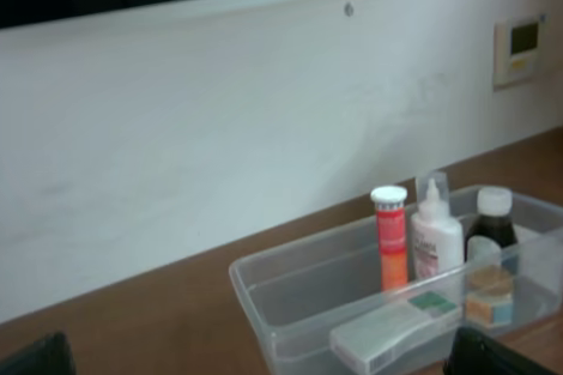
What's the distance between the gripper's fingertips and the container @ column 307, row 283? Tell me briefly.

Close to 13.6 in.

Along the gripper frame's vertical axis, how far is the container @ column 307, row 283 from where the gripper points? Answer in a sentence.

Move the gripper 7.5 in down.

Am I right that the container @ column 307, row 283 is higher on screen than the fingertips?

Yes.

